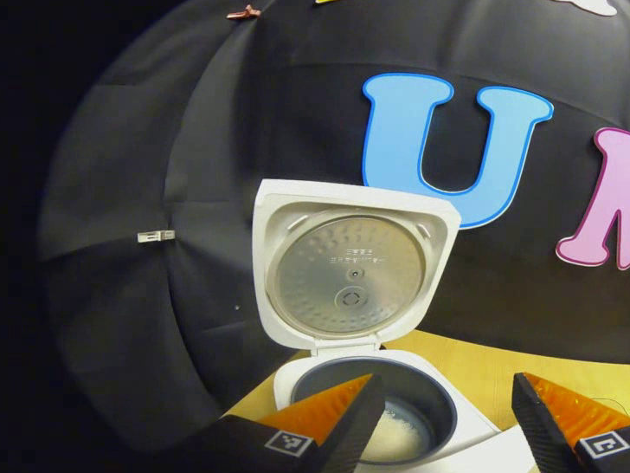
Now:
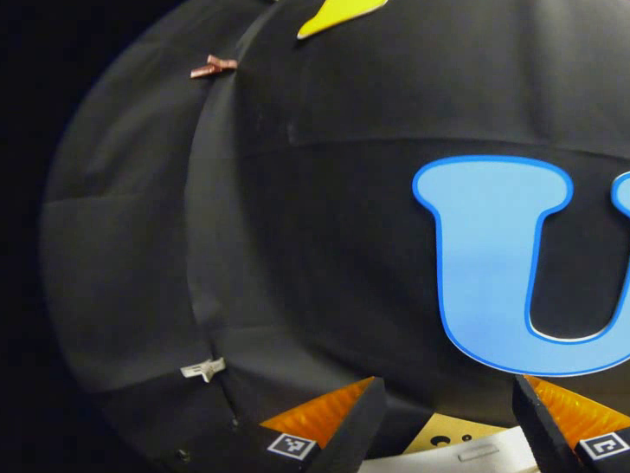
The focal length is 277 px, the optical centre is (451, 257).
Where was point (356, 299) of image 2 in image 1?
[303, 166]
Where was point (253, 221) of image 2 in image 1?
[240, 115]
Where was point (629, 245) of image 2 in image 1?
[487, 128]
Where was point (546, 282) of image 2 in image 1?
[432, 148]
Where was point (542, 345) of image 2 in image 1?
[429, 193]
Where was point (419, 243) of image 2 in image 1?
[358, 120]
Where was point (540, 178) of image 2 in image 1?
[436, 85]
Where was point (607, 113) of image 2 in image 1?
[486, 57]
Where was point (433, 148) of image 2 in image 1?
[380, 69]
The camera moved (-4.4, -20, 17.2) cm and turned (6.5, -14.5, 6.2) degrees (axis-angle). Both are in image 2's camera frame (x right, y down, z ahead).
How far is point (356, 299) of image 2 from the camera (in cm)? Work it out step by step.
Same point in image 1: (303, 166)
Lens distortion: too large to triangulate
Depth ≈ 40.3 cm
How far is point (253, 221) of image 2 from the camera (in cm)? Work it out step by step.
Same point in image 1: (240, 115)
Lens distortion: too large to triangulate
Depth ≈ 41.4 cm
